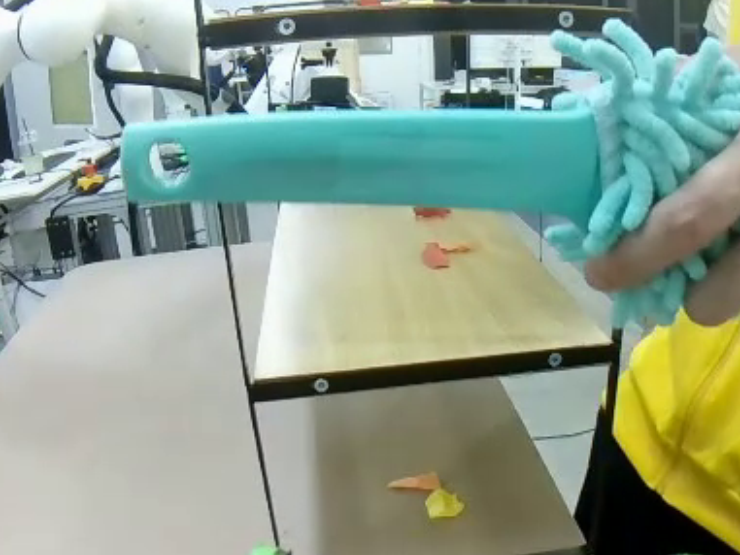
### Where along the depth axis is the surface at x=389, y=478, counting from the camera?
53.2 centimetres from the camera.

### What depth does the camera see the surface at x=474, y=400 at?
Estimated at 61.6 centimetres.

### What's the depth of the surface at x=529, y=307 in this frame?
It's about 38.6 centimetres away.

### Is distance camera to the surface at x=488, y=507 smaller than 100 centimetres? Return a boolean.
True

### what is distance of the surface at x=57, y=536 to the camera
54.1 centimetres from the camera.

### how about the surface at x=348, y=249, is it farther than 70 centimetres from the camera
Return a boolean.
False

